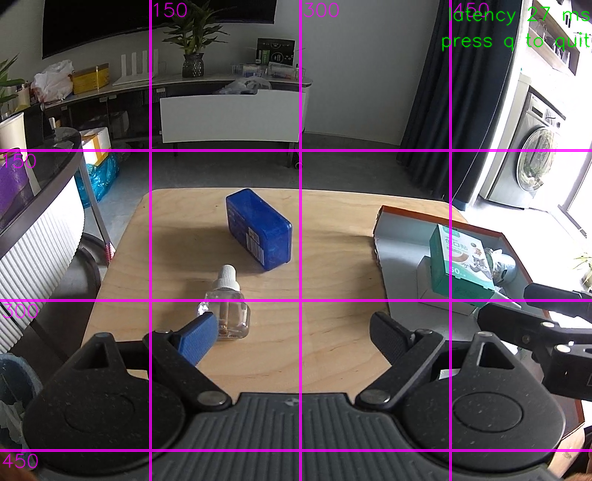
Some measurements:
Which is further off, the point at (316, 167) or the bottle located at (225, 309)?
the point at (316, 167)
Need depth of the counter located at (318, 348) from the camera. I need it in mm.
246 millimeters
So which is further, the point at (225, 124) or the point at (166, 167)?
the point at (166, 167)
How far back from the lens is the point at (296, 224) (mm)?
380 millimeters
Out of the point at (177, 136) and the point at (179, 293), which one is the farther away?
the point at (177, 136)
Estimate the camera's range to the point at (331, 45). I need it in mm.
1175 millimeters
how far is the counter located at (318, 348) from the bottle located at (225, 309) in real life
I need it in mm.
92 millimeters
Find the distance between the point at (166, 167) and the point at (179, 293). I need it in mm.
1183 millimeters
